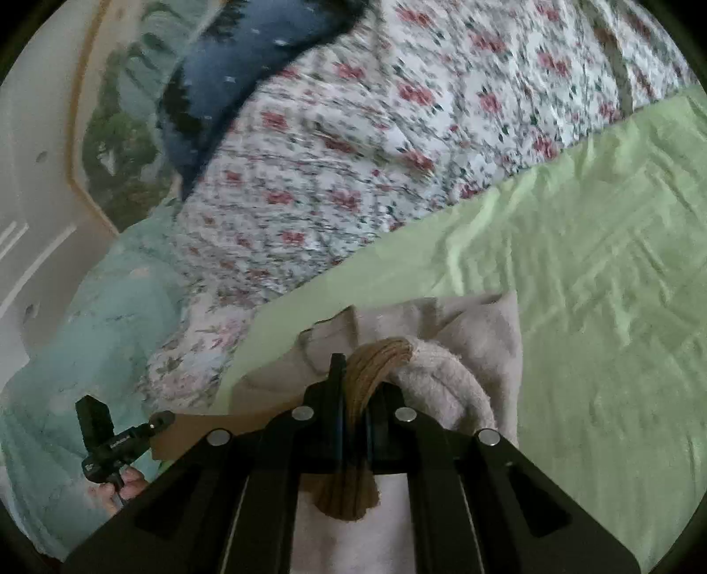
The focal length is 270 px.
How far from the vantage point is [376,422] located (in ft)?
0.257

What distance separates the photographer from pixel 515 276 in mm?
245

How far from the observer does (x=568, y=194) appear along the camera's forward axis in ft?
0.758

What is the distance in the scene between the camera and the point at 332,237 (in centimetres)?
50.1

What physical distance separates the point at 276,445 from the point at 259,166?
0.461 metres

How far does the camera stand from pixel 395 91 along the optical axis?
29.8cm

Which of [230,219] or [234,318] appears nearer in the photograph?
[230,219]

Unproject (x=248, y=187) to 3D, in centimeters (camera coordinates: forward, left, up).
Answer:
(45.5, 19.0, 19.3)

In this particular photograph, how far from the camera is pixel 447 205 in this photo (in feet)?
1.287

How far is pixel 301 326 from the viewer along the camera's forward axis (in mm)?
488

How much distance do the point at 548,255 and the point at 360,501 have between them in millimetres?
270

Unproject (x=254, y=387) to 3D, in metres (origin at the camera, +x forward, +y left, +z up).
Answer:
(0.441, 0.170, -0.170)

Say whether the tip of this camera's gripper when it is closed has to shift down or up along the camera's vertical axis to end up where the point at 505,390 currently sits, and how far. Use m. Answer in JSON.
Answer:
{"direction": "down", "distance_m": 0.041}

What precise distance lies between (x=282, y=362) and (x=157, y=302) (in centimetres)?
51.0

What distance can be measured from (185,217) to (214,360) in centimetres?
38.2

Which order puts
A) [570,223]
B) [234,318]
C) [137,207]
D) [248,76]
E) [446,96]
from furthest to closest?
[137,207] > [234,318] > [248,76] > [446,96] > [570,223]

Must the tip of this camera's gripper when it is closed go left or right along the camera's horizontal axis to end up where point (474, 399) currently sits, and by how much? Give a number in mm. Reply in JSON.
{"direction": "right", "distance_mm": 57}

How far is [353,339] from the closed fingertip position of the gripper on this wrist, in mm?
237

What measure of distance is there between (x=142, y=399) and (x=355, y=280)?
69.4 cm

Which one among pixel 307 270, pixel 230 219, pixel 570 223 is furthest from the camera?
pixel 307 270

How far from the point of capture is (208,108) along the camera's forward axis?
1.265 ft

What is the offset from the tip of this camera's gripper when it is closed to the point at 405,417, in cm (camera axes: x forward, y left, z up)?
(-5.3, -1.6, -0.3)

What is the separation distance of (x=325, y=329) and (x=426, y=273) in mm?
177

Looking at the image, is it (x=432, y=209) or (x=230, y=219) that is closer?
(x=432, y=209)

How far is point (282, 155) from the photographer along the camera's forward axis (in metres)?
0.395

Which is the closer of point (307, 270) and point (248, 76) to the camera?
point (248, 76)

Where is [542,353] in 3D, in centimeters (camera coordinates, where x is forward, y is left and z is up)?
(18.3, -16.2, -5.2)
